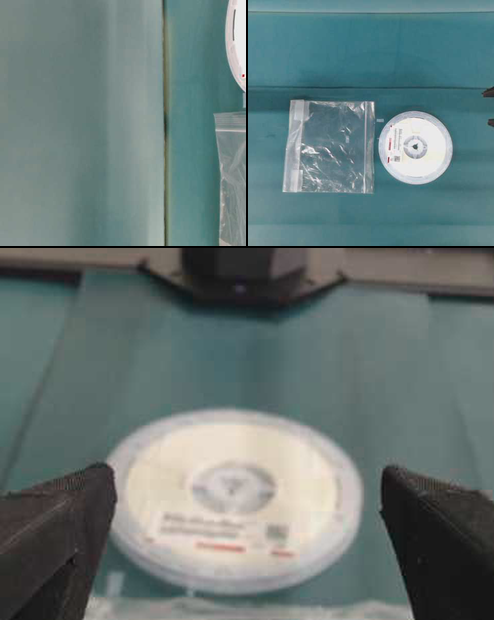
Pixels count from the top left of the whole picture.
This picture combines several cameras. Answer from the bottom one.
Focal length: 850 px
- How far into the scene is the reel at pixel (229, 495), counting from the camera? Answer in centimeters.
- 56.8 centimeters
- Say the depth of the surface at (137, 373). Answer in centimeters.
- 68.7 centimeters
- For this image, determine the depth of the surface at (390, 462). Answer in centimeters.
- 61.4 centimeters
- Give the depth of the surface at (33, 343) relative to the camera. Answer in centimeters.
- 72.0 centimeters
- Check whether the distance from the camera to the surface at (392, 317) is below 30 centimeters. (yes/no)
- No
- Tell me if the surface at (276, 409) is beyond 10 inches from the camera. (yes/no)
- Yes
